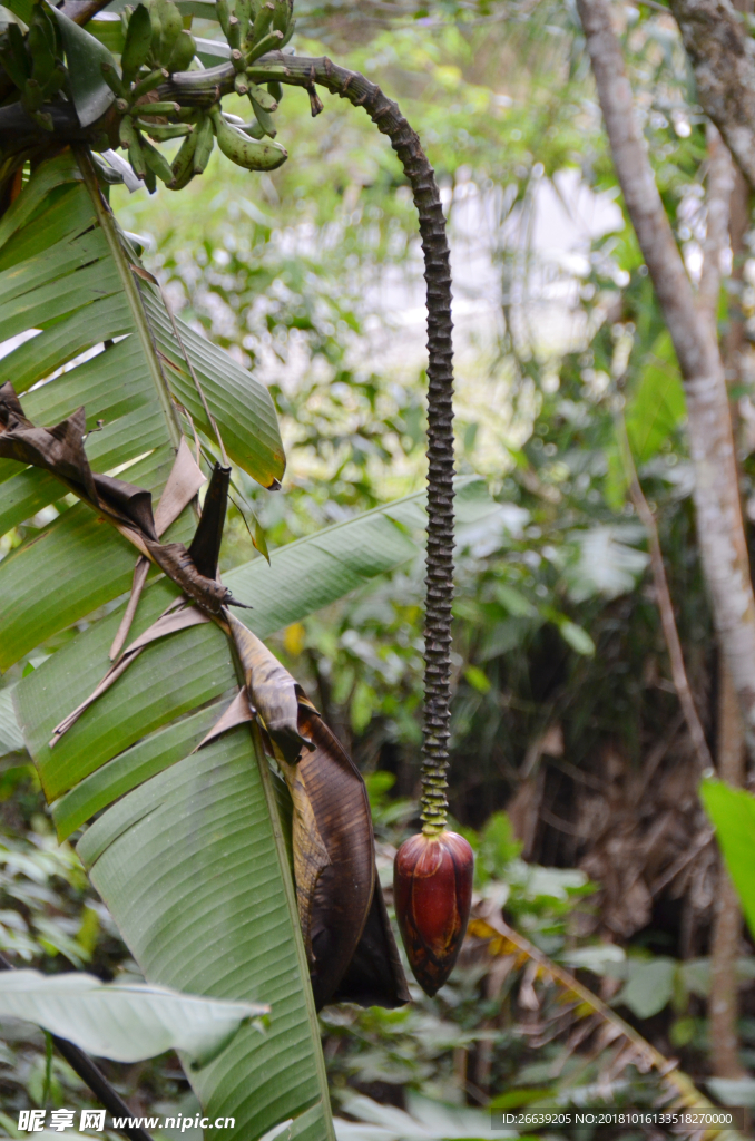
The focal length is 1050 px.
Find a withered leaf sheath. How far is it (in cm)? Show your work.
Location: (323, 836)
Endpoints: (234, 616), (374, 1003)
Apparent size = √((374 − 234)² + (1003 − 616)²) = 412 px
True size ≈ 44.3 cm
Distance from the camera = focal length × true size / apparent size = 1050 × 44.3 / 412 = 112.9 cm
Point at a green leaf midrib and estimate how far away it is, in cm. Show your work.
Location: (130, 294)
Endpoints: (80, 148), (178, 445)
Apparent size = √((178 − 80)² + (445 − 148)²) = 313 px
True size ≈ 40.8 cm
Distance from the camera = focal length × true size / apparent size = 1050 × 40.8 / 313 = 136.9 cm
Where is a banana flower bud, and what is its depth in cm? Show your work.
Location: (433, 903)
Endpoints: (430, 994), (435, 836)
Apparent size = √((435 − 430)² + (994 − 836)²) = 158 px
True size ≈ 17.8 cm
Distance from the camera = focal length × true size / apparent size = 1050 × 17.8 / 158 = 118.3 cm
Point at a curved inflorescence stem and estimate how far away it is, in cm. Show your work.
Location: (434, 372)
Endpoints: (326, 58), (440, 828)
Apparent size = √((440 − 326)² + (828 − 58)²) = 778 px
True size ≈ 88.7 cm
Distance from the camera = focal length × true size / apparent size = 1050 × 88.7 / 778 = 119.7 cm
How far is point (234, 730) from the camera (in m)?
1.218
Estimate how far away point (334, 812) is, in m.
1.122
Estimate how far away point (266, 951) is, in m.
1.149
